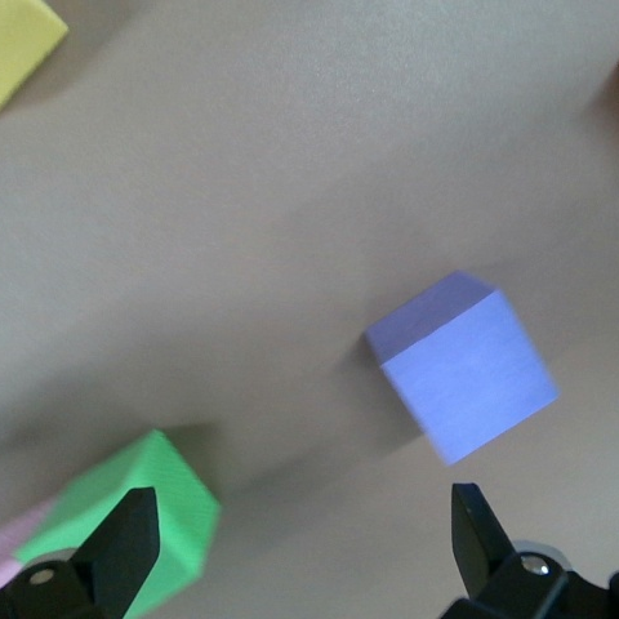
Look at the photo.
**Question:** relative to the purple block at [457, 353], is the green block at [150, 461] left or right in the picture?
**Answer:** left

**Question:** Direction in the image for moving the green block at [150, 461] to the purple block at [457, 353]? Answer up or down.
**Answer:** up

